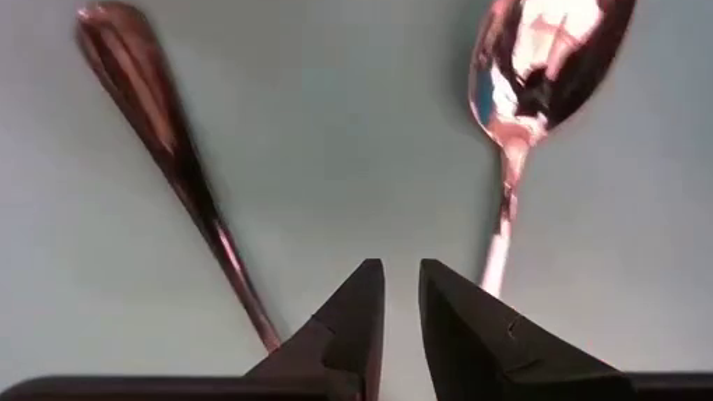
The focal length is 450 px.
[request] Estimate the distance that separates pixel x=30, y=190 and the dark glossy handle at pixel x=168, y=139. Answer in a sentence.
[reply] A string stretched from pixel x=30, y=190 to the dark glossy handle at pixel x=168, y=139 would measure 4.7 centimetres.
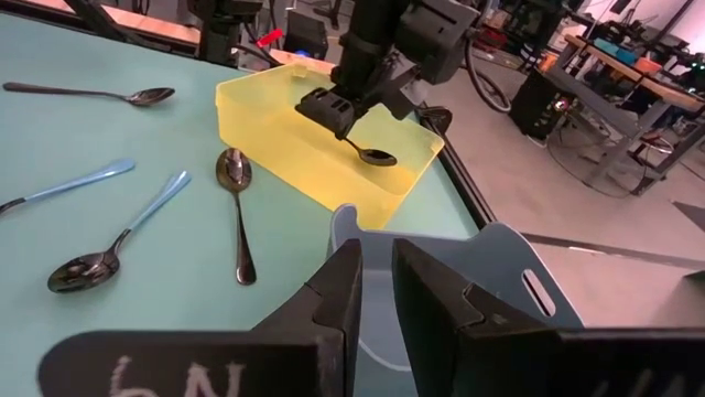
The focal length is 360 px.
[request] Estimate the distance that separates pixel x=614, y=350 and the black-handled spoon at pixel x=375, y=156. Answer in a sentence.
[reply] A string stretched from pixel x=614, y=350 to the black-handled spoon at pixel x=375, y=156 would measure 46.6 centimetres.
